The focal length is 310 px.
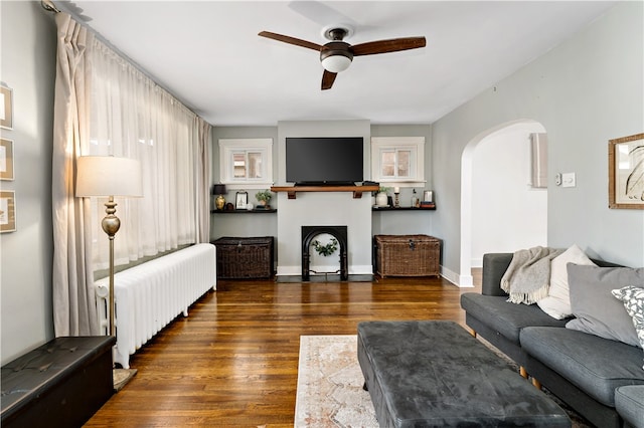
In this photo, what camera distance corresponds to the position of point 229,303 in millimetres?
3896

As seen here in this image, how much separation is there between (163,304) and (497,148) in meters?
5.94

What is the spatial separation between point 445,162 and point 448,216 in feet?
2.93

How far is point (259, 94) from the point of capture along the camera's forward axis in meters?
3.91

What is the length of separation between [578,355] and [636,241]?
41.8 inches

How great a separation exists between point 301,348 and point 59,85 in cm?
263

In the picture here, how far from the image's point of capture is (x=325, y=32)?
2.45 metres

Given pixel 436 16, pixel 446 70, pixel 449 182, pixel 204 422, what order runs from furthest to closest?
1. pixel 449 182
2. pixel 446 70
3. pixel 436 16
4. pixel 204 422

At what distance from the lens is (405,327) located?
2043 millimetres

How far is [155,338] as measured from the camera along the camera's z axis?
2936 mm

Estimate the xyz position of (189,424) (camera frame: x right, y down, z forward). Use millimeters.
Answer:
(-759, 1210, 1776)

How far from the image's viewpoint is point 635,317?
1.59m

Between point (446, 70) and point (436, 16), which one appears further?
point (446, 70)

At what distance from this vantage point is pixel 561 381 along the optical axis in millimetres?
1692

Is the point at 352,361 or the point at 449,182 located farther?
the point at 449,182

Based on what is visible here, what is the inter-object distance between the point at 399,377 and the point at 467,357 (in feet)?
1.45

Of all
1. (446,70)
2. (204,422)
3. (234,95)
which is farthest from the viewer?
(234,95)

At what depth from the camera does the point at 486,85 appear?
3686mm

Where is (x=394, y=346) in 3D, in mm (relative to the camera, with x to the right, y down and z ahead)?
(417, 757, 1771)

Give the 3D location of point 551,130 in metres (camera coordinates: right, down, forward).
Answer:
(2.10, -0.77, 2.83)

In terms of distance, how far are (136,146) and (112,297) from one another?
1.53 meters

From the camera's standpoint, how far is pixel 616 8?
2.18 meters
